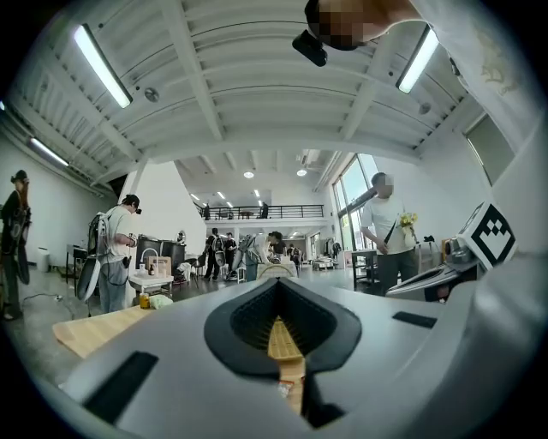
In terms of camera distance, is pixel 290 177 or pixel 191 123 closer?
pixel 191 123

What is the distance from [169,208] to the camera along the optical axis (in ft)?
8.98

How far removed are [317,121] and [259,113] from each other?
81.8 centimetres

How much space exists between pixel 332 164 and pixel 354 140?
3762mm

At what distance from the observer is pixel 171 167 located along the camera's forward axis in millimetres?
2724

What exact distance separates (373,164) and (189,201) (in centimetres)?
613.9

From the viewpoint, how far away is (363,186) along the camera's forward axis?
4.18 m

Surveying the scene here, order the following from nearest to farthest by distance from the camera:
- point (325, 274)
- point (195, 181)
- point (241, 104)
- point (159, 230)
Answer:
point (241, 104)
point (159, 230)
point (325, 274)
point (195, 181)

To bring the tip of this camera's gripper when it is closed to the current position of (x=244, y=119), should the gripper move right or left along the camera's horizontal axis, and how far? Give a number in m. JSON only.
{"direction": "left", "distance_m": 0.447}

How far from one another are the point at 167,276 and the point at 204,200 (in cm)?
592.0

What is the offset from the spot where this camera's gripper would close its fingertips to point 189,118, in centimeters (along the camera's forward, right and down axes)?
(124.2, -121.4, -142.5)

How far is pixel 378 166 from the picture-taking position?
3017 mm

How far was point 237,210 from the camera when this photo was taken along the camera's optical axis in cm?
645.7

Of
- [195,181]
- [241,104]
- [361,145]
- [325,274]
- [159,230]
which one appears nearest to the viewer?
[241,104]

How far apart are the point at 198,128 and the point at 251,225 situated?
4.97 m

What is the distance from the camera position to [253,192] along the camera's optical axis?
21.168ft

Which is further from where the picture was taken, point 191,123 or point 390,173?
point 390,173

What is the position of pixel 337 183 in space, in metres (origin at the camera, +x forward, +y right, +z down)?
(5.967, 3.082, -1.667)

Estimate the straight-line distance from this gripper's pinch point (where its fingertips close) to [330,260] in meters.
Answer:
5.61

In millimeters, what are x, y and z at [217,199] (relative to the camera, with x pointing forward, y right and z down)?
(6384, -3069, -900)

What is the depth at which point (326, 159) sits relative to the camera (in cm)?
546.0

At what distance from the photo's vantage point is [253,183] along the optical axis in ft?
21.25

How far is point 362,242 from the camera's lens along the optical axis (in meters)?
4.29

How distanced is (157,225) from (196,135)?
207.7 centimetres

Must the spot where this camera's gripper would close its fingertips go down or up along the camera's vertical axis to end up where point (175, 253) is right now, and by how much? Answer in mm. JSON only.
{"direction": "down", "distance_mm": 765}

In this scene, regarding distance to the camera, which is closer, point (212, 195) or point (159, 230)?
point (159, 230)

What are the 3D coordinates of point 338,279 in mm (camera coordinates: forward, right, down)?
(3223, 1767, 1762)
